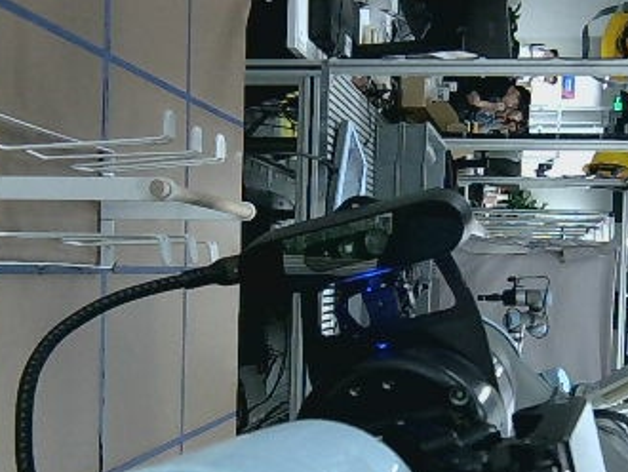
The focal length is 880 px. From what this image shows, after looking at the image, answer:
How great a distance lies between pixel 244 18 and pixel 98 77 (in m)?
0.51

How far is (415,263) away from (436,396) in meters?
0.05

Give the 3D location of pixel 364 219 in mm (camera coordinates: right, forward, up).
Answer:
(18, 314, 6)

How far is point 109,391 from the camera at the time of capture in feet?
3.40

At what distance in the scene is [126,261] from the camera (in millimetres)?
1072

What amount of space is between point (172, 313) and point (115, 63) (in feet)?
1.12

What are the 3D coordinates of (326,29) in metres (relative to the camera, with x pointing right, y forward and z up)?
(0.032, 2.105, 0.480)

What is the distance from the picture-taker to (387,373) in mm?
289

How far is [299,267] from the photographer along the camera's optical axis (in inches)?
12.71

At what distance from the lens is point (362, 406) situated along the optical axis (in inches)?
11.60

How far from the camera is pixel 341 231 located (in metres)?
0.32

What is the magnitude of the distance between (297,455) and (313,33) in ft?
6.51

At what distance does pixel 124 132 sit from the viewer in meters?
1.06

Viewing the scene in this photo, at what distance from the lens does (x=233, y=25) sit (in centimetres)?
141.1

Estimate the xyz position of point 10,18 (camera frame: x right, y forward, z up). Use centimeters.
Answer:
(-27.3, 84.9, 19.7)

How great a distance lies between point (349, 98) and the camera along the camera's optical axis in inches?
87.00

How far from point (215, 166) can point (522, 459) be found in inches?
45.83

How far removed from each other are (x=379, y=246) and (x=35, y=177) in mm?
583
